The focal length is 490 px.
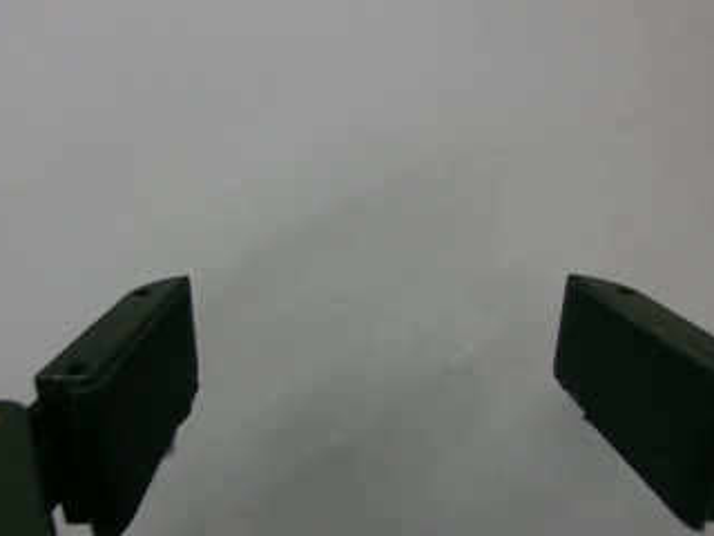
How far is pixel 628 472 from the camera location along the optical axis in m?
0.115

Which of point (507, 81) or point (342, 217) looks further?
point (507, 81)

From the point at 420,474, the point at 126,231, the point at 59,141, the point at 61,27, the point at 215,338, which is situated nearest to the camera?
the point at 420,474

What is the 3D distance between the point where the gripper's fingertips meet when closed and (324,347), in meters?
0.031

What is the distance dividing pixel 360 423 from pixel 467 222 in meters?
0.069

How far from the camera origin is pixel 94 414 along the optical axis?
0.062 m

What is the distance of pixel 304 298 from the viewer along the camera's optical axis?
0.145 meters

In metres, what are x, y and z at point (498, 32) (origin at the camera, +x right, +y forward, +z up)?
(0.056, 0.192, 0.093)

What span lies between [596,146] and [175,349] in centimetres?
14.5

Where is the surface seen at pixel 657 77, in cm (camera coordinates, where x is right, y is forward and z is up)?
(10.5, 17.3, 6.7)

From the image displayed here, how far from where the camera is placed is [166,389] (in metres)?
0.082

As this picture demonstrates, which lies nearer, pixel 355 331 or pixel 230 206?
pixel 355 331

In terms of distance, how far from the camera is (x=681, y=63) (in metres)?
0.174

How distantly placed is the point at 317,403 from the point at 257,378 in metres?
0.019

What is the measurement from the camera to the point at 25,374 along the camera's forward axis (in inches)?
5.58

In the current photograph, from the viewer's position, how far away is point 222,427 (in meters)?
0.129

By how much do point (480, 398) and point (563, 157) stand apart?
0.085 m

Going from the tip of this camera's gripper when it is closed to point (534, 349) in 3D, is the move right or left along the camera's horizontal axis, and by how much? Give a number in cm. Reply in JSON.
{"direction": "right", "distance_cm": 4.2}

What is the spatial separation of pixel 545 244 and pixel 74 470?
13.0 cm

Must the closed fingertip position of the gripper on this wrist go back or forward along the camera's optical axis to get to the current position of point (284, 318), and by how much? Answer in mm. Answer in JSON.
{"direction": "forward", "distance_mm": 29}

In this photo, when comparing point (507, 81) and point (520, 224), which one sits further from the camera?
point (507, 81)

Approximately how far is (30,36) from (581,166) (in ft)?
0.830

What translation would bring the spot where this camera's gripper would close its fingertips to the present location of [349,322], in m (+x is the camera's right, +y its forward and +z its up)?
(-0.008, 0.026, -0.008)

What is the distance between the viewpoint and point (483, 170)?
161mm

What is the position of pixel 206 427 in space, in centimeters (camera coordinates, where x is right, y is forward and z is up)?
(-4.1, 12.9, -4.3)

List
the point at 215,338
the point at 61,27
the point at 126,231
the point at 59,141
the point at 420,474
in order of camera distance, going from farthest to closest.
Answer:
the point at 61,27 → the point at 59,141 → the point at 126,231 → the point at 215,338 → the point at 420,474

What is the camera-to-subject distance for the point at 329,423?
12.7cm
